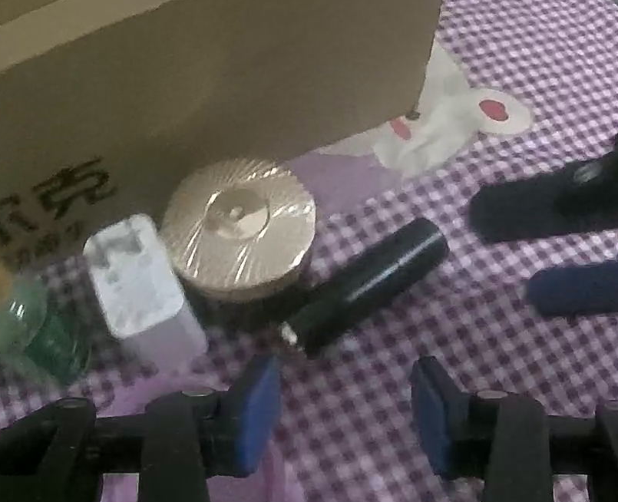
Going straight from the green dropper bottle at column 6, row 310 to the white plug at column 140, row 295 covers 4.4 centimetres.
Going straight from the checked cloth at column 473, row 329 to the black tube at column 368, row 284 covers 4.6 centimetres.
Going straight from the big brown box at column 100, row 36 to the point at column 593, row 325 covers 21.0 centimetres.
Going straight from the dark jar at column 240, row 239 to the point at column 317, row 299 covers 3.6 centimetres.
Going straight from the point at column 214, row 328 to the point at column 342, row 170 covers 9.0 centimetres.
